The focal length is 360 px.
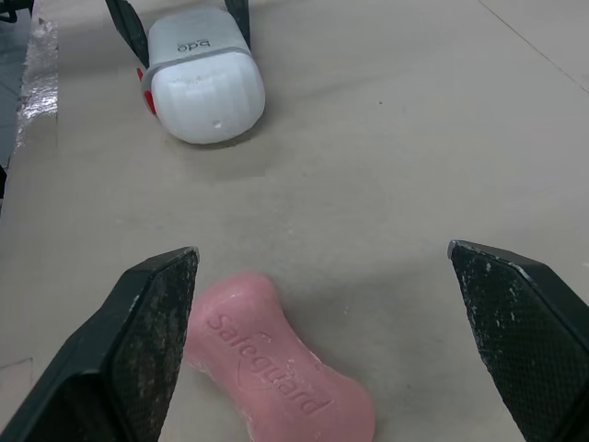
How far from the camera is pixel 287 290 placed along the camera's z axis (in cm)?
16.8

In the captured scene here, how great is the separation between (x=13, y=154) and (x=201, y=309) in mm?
187

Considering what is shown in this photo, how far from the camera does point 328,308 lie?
162 mm

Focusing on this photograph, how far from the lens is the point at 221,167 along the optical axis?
21.2 cm

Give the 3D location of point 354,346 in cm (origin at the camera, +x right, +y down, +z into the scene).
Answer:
(2.5, 5.3, 15.2)

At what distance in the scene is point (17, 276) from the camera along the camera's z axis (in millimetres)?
178

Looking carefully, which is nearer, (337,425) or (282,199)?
(337,425)

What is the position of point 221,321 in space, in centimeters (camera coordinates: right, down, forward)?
(-2.8, 3.8, 13.8)

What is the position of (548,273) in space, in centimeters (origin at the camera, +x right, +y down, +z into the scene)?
(5.0, 1.0, 7.0)

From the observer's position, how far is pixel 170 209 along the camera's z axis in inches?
7.70

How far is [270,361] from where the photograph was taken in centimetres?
12.8

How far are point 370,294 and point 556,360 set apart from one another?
0.345 ft

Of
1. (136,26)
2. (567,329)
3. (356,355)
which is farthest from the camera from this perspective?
(136,26)

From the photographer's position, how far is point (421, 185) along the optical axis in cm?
20.0

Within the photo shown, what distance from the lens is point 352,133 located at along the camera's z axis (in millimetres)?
224

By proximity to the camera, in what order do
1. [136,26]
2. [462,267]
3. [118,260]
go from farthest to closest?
[136,26]
[118,260]
[462,267]

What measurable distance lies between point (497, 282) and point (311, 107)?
18.7 centimetres

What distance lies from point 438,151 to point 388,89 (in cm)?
6.2

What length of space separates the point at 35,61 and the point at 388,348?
34.2cm

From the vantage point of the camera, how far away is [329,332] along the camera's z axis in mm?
156

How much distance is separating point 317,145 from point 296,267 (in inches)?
3.26

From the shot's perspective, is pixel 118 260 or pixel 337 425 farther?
pixel 118 260

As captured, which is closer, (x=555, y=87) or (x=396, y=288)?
(x=396, y=288)
